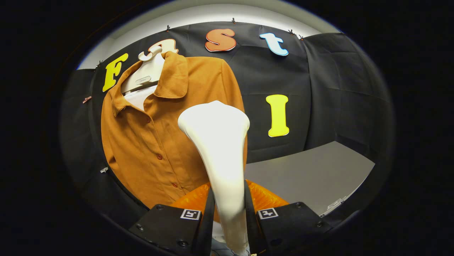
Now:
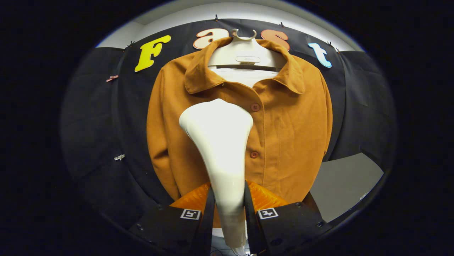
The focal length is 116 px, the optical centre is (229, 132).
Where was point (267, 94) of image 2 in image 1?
[154, 106]
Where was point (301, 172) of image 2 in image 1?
hidden
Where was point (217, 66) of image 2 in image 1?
[130, 91]
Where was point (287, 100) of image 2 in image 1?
[173, 107]
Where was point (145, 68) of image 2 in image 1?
[109, 88]
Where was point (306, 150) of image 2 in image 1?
hidden
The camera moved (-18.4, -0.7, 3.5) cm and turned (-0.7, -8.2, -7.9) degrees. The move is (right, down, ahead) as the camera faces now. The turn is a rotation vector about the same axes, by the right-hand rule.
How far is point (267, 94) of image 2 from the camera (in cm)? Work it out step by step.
Same point in image 1: (154, 106)
Lens distortion: too large to triangulate
Depth by eye ≈ 18.4 cm
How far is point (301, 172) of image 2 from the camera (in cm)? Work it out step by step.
Same point in image 1: hidden, so can't triangulate
Depth by eye ≈ 21.5 cm
